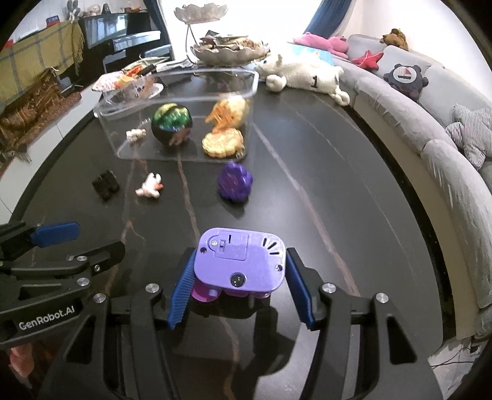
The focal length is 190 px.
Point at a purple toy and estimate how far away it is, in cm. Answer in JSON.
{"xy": [234, 178], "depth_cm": 18.8}
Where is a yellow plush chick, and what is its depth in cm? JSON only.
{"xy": [229, 113], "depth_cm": 24.5}
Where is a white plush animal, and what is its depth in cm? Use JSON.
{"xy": [304, 71], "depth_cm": 42.2}
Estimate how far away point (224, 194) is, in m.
0.20
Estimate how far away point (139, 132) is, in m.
0.28
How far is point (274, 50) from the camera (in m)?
0.51
